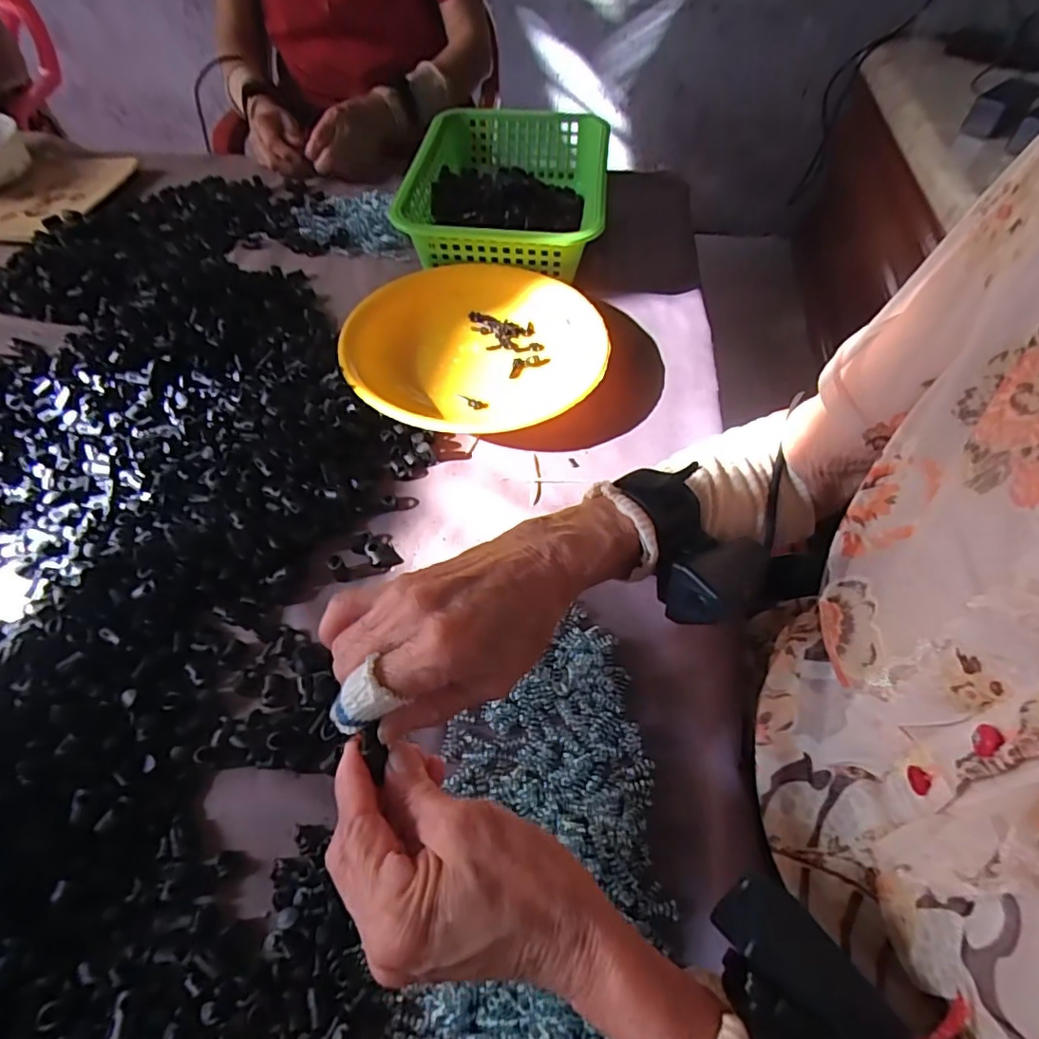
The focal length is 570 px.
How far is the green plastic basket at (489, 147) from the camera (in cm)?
67.1
